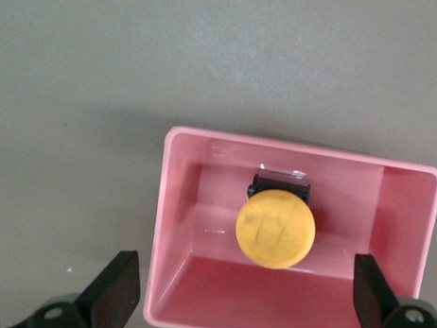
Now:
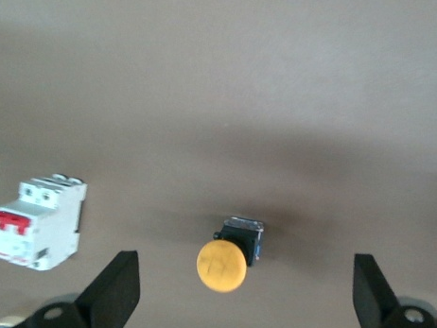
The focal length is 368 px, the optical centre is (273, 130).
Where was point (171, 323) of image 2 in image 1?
out of view
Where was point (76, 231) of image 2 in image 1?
out of view
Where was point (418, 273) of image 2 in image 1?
[80, 236]
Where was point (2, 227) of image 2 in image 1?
out of view
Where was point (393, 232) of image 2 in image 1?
[46, 180]
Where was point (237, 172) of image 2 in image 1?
out of view
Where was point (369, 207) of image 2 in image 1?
[15, 146]
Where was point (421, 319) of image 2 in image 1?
on the gripper
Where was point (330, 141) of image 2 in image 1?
out of view
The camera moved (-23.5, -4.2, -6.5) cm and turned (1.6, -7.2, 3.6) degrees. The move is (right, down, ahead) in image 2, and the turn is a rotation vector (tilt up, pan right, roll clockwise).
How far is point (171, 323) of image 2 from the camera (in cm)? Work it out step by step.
Match in image 1: out of view, so can't triangulate
Depth: about 36.9 cm
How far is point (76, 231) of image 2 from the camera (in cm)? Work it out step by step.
Match in image 1: out of view, so can't triangulate
Depth: about 36.7 cm
